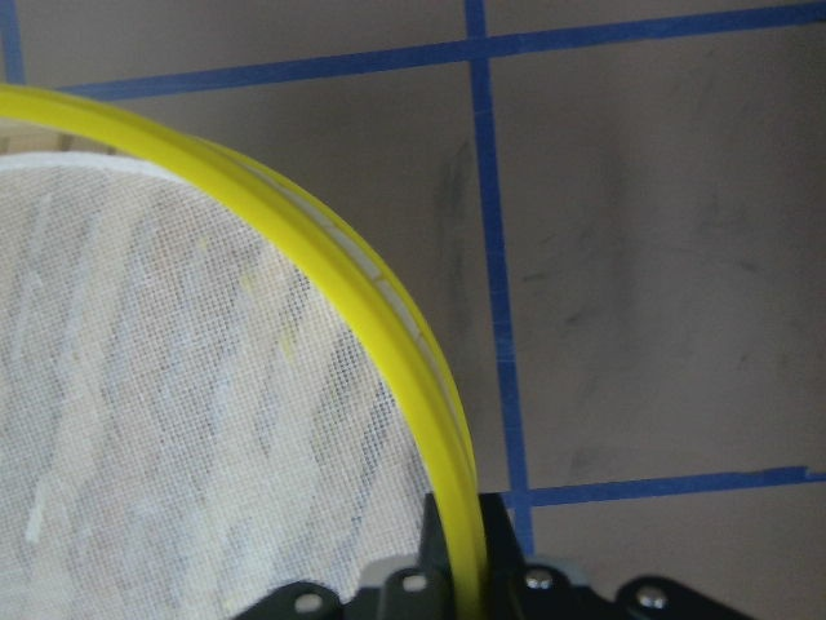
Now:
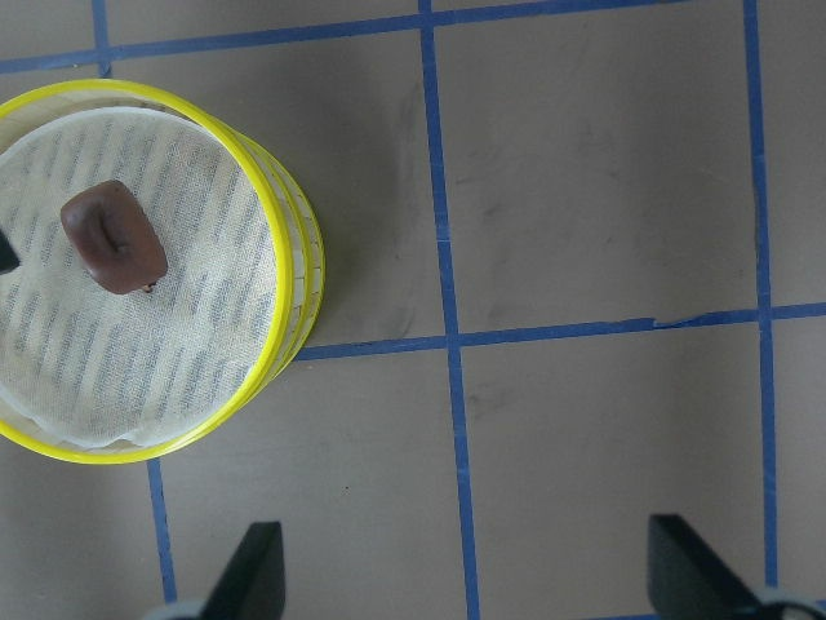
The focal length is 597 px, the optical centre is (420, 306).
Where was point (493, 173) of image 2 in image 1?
[577, 265]
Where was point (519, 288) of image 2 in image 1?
[614, 426]
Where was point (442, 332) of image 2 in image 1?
[504, 487]
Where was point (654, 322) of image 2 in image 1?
[807, 472]
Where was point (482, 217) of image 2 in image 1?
[560, 327]
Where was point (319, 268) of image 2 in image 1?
hidden
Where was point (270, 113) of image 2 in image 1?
hidden
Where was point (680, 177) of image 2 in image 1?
out of view
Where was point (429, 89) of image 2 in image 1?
[483, 148]
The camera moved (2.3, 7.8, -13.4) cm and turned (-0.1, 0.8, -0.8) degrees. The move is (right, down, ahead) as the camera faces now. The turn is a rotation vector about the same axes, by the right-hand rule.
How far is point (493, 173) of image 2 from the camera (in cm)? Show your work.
In image 1: (577, 265)
Lens distortion: small
Corrected for the turn = (577, 265) rotated by (0.1, -0.8, 0.8) degrees = (569, 266)
Disparity in y = 266 - 173 = 93 px
Pixels from centre = 266 - 306 = -40 px
Depth = (focal length * move down - pixels from centre * move ahead) / disparity = (597 * 7.8 - (-40) * (-13.4)) / 93 = (4656.6 - 536) / 93 = 4120.6 / 93 = 44.3 cm
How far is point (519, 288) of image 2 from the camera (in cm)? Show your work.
In image 1: (614, 426)
Lens distortion: small
Corrected for the turn = (614, 426) rotated by (0.1, -0.8, 0.8) degrees = (603, 427)
Disparity in y = 427 - 288 = 139 px
Pixels from centre = 427 - 306 = 121 px
Depth = (focal length * move down - pixels from centre * move ahead) / disparity = (597 * 7.8 - 121 * (-13.4)) / 139 = (4656.6 - (-1621.4)) / 139 = 6278 / 139 = 45.2 cm
